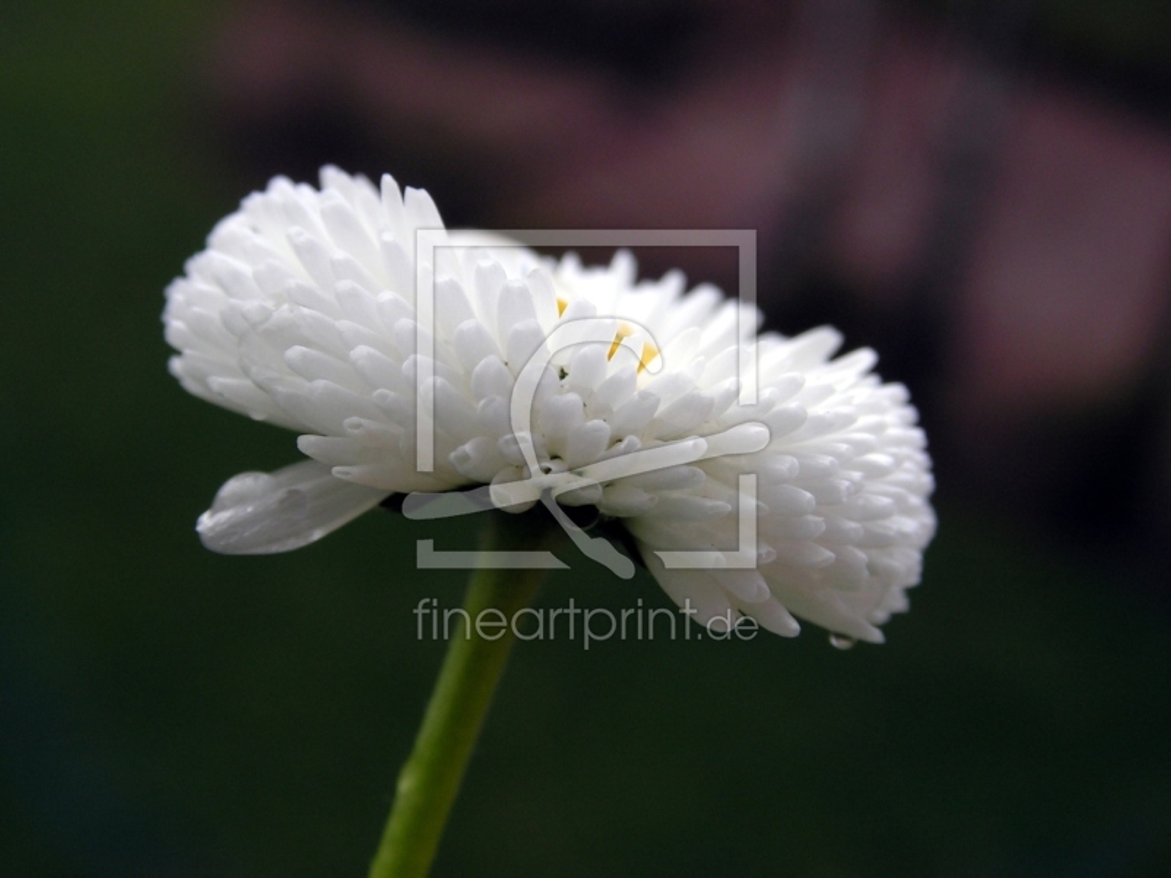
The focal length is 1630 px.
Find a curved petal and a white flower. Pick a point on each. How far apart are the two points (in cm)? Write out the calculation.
Curved petal: pixel (281, 509), depth ~ 8.0 cm
White flower: pixel (590, 409), depth ~ 7.6 cm
Offset in the image plane ~ 1.6 cm
Depth offset = 8.0 - 7.6 = 0.4 cm
Total distance = sqrt(offset in the image plane**2 + depth offset**2) = sqrt(1.6**2 + 0.4**2) = 1.6 cm
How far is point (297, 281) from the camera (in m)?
0.08
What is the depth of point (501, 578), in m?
0.08
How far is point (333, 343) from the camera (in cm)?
7.5
